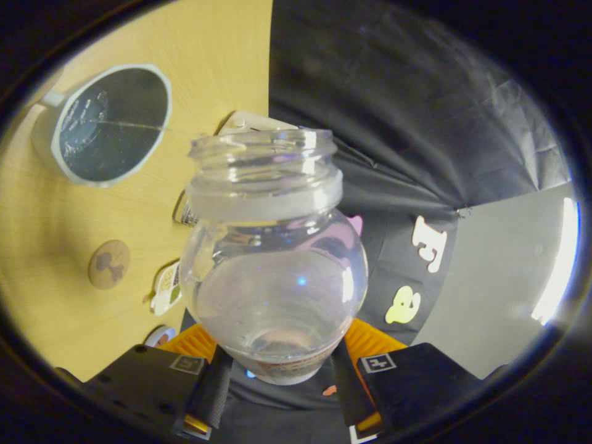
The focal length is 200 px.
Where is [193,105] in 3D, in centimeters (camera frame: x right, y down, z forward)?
(-16.0, -21.7, 24.2)

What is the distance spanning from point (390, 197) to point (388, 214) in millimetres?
113

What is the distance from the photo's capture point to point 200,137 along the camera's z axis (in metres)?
0.327

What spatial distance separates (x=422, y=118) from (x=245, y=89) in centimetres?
77.0

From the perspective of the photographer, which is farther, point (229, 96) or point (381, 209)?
point (381, 209)

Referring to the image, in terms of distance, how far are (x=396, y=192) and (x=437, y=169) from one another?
0.301m

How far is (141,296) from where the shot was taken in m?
0.304

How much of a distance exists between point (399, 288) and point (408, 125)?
931mm

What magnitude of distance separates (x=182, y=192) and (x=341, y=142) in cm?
87.2

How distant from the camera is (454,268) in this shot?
0.982 m

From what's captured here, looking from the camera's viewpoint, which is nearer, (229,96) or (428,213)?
(229,96)

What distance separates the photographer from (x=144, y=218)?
0.855ft

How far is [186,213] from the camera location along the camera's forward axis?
359mm

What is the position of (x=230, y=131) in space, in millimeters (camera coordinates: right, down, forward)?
(-132, -217, 366)

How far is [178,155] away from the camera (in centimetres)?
28.6

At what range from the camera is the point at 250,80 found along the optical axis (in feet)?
1.195

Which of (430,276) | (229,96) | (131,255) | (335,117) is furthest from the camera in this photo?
(430,276)

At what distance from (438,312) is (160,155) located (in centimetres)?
151.2

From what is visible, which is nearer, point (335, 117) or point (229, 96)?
point (229, 96)

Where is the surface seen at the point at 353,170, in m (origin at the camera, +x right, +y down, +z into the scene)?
(0.299, -0.310, 1.001)

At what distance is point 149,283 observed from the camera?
333mm

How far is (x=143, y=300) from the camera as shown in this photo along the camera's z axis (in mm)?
315

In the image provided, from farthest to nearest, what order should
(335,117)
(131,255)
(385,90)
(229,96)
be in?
(335,117), (385,90), (229,96), (131,255)
